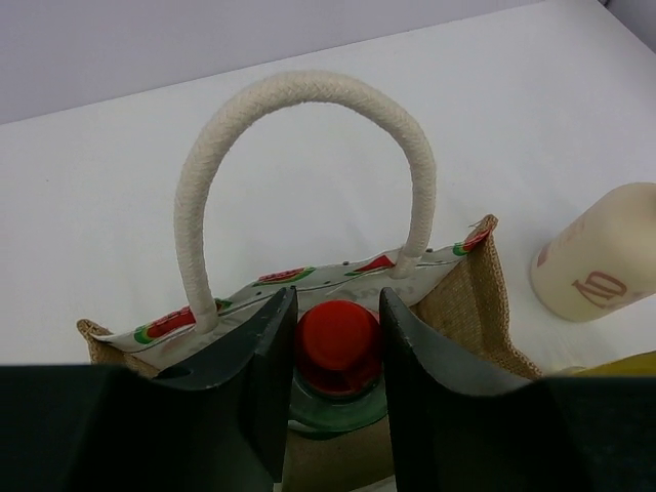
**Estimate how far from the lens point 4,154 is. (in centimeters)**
40.7 centimeters.

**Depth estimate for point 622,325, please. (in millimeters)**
359 millimeters.

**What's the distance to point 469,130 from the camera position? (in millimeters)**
453 millimeters.

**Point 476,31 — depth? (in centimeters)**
53.2 centimeters.

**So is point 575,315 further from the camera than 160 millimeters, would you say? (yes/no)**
Yes.

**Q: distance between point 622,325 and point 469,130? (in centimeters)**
24.8 centimeters.

